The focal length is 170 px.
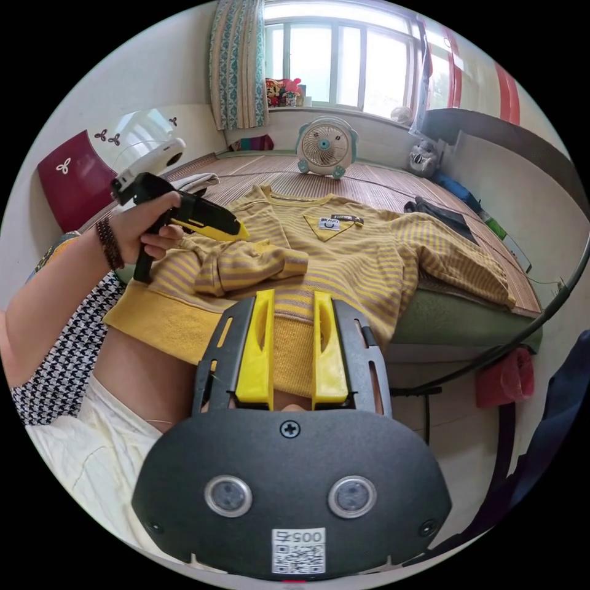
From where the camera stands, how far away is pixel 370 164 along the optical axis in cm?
118.0

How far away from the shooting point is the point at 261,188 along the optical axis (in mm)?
520

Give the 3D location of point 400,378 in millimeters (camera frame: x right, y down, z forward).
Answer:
(475, 369, 660)

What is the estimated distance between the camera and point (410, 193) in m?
0.71

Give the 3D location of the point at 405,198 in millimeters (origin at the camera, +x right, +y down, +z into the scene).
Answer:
(498, -460, 625)

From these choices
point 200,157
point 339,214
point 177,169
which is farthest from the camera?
point 200,157

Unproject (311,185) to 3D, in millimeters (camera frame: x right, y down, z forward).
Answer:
(62, -472, 632)

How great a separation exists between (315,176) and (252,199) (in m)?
0.44

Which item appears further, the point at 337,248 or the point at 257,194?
the point at 257,194

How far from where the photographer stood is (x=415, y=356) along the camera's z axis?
0.64m

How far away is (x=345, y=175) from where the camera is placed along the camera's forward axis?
0.79 metres

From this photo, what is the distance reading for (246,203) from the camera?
47.2cm

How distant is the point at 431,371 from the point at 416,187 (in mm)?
1098

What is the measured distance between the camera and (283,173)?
29.48 inches

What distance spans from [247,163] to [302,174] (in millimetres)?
556

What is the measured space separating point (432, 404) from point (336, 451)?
92.8cm

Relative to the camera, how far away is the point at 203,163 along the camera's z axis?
106.5 centimetres

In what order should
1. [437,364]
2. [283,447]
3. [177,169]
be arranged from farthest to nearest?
[177,169] > [437,364] > [283,447]

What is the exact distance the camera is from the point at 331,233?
0.39 meters

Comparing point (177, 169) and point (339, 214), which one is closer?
point (339, 214)

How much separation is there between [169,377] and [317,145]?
99.0cm

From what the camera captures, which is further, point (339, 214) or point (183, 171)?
point (183, 171)

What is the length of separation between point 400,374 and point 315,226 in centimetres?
73.5
